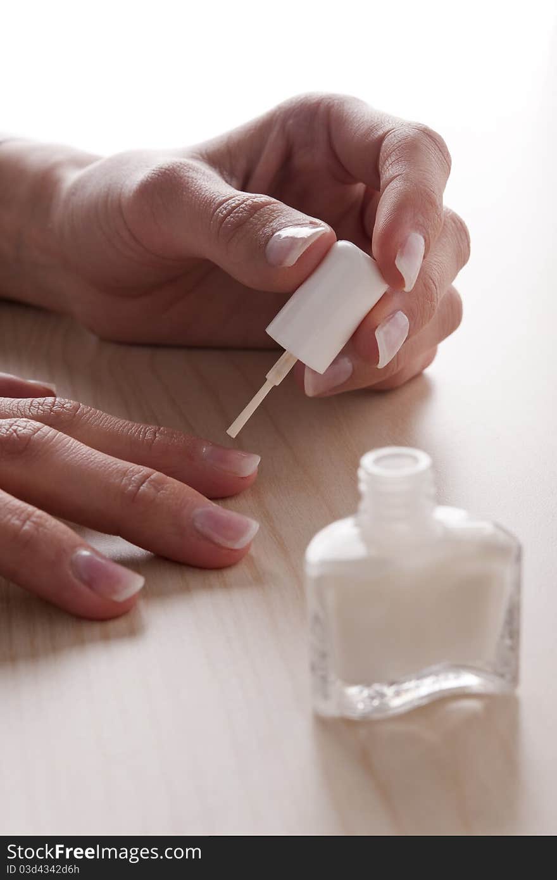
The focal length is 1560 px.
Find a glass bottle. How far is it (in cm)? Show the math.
Location: (408, 597)
Edges: (403, 710), (419, 451)
Apparent size = √((419 - 403)² + (710 - 451)²) = 259 px
Real size ≈ 4.8 cm
Depth = focal length · real size / apparent size = 1560 · 4.8 / 259 = 28.9 cm
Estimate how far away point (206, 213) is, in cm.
40.5
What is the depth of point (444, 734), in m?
0.294
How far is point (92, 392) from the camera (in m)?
0.445
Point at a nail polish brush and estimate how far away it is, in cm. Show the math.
Location: (321, 317)
Edges: (230, 435), (367, 255)
Apparent size = √((367 - 230)² + (435 - 255)²) = 226 px
Real size ≈ 5.1 cm
Depth = focal length · real size / apparent size = 1560 · 5.1 / 226 = 35.2 cm
